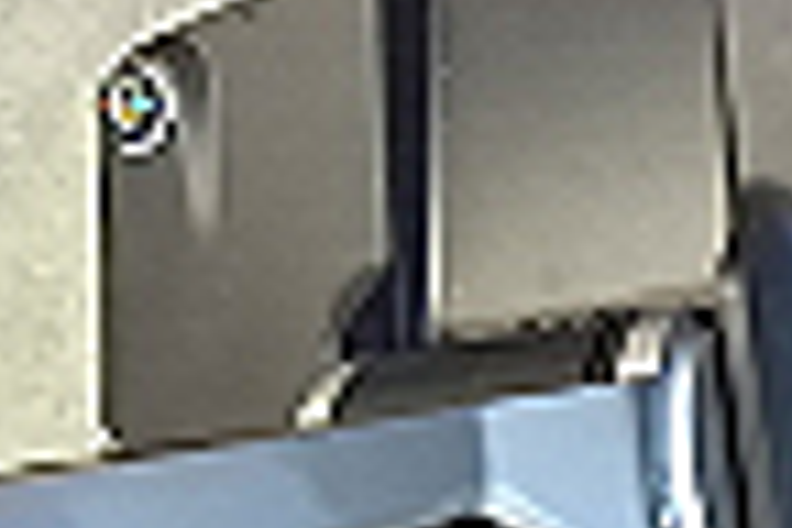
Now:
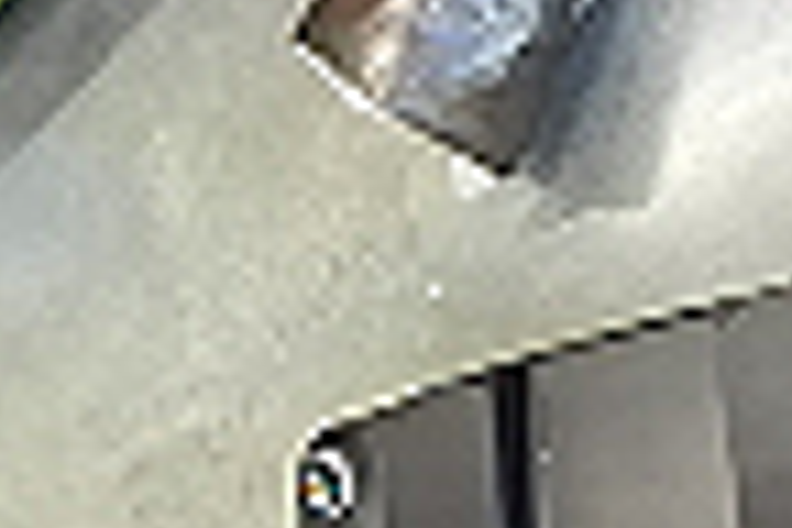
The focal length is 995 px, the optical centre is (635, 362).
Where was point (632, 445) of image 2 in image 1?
[568, 38]
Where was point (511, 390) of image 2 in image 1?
out of view
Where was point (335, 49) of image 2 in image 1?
out of view
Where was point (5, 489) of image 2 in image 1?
out of view
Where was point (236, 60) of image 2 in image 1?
out of view
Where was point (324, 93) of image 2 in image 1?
out of view
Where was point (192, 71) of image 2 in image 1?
out of view
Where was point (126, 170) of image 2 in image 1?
out of view
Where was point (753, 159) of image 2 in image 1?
out of view
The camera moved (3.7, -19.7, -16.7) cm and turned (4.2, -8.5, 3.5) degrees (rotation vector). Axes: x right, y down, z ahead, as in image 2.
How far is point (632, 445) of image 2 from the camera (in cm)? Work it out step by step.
Match in image 1: (568, 38)
Lens distortion: small
With the camera's turn undone = (568, 38) rotated by (-4.2, 8.5, -3.5) degrees = (699, 117)
Shift in y = 117 - 445 = -328 px
Pixels from centre = 117 - 362 = -245 px
Depth = (focal length * move down - pixels from centre * move ahead) / shift = (995 * (-19.7) - (-245) * (-16.7)) / (-328) = (-19601.5 - 4091.5) / (-328) = -23693 / (-328) = 72.2 cm
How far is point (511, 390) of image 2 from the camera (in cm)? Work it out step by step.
Match in image 1: out of view, so can't triangulate
Depth by eye ~ 76.4 cm
